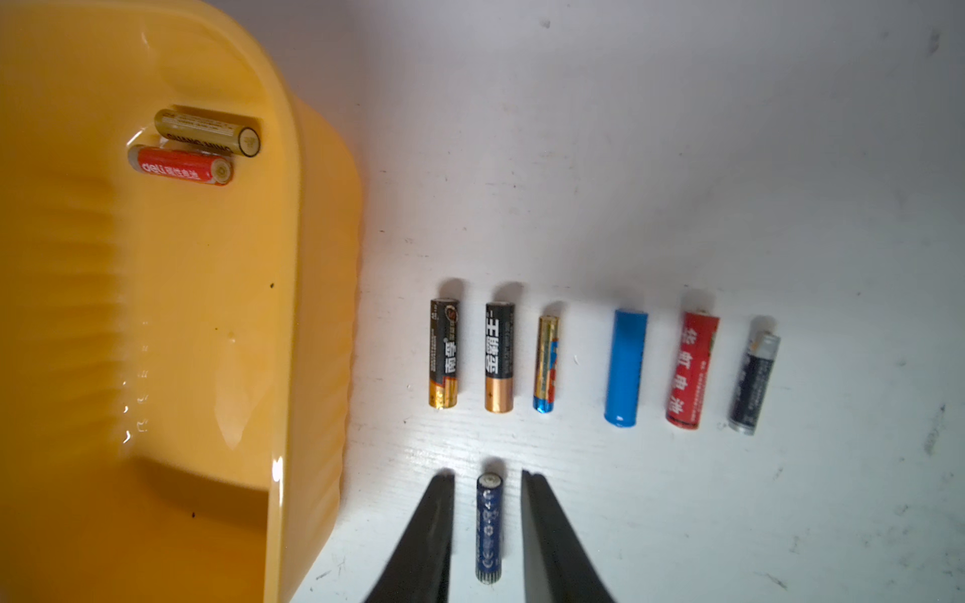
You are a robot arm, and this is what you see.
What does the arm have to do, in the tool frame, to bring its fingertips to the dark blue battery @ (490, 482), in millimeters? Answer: right by 4 mm, then down by 60 mm, then forward by 48 mm
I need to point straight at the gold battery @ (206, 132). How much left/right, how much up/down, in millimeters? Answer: left by 133 mm, then up by 82 mm
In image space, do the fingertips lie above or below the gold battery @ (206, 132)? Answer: below
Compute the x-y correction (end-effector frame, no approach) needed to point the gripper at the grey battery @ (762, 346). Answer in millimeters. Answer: right by 119 mm, then up by 7 mm
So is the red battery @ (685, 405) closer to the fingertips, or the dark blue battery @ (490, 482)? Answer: the dark blue battery
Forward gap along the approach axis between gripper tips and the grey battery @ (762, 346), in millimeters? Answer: 59 mm
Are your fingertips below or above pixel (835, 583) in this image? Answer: above
